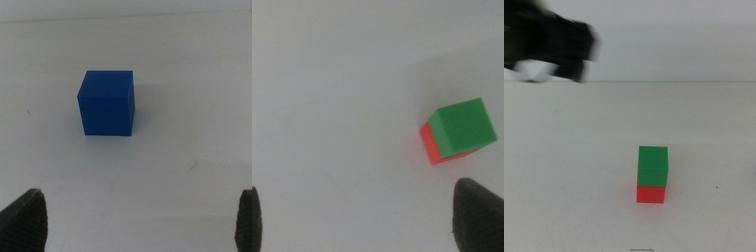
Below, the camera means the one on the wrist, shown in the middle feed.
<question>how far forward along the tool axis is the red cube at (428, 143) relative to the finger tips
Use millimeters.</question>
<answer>259</answer>
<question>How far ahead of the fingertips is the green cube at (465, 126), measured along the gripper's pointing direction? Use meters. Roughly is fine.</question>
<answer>0.19</answer>
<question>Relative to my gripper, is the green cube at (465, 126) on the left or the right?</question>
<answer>right</answer>
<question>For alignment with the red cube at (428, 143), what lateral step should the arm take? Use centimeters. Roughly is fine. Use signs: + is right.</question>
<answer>9</answer>
